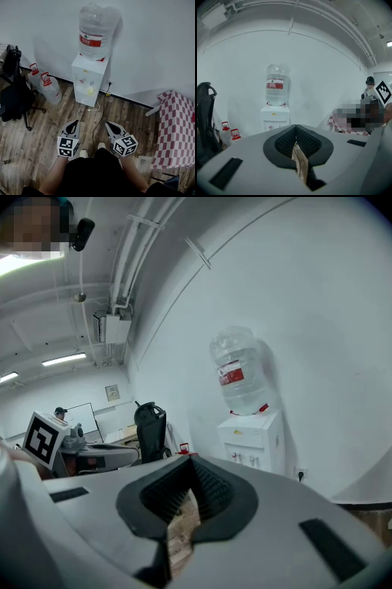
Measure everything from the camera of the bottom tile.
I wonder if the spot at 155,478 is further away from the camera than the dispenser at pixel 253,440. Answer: nope
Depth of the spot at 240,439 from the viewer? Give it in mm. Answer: 525
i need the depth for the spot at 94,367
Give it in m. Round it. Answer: 2.90
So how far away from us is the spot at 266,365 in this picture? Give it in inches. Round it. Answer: 24
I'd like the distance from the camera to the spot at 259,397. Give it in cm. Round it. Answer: 53
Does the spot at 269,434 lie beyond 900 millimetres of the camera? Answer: nope
